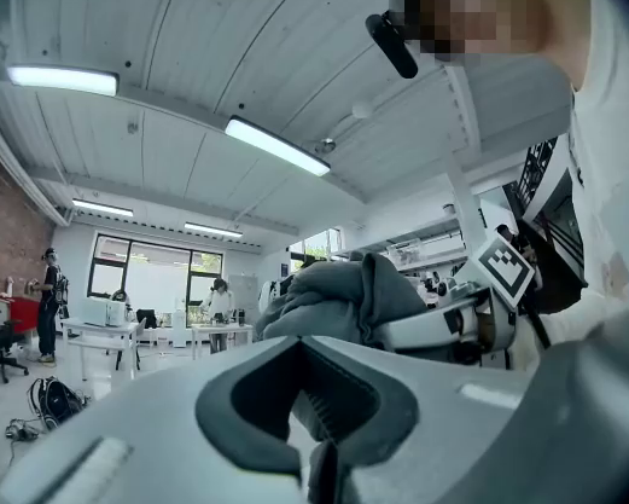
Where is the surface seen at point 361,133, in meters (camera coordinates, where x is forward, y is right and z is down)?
(1.873, 0.571, -1.367)

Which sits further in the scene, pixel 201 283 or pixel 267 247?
pixel 267 247

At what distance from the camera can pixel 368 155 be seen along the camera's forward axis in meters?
2.23

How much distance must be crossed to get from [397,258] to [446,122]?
69.72 inches

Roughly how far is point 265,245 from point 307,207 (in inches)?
99.76

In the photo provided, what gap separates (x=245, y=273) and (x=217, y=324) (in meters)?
2.79

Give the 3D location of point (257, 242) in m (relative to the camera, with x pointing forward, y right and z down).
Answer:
(5.277, -1.697, -0.286)

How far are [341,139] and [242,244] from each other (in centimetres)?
427.8

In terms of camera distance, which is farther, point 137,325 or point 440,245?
point 440,245

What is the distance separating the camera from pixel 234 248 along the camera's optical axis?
506.9 centimetres

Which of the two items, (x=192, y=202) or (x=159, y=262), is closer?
(x=192, y=202)

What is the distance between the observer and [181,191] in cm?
253.0

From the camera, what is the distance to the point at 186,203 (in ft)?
8.98

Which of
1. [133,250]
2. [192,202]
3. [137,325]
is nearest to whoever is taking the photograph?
[137,325]

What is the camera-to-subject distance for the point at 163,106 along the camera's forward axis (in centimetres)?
100.2

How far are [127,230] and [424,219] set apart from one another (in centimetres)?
893.2

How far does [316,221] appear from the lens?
13.603 feet

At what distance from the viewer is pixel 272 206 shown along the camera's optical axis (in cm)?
335.4

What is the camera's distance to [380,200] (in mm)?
2994

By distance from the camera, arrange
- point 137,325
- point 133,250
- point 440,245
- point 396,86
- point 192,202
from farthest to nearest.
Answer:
point 440,245 > point 133,250 > point 192,202 > point 137,325 > point 396,86

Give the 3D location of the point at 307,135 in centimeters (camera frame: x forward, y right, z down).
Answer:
(185.6, -6.2, -132.1)

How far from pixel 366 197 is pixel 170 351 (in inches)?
197.62

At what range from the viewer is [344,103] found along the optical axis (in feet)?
4.86
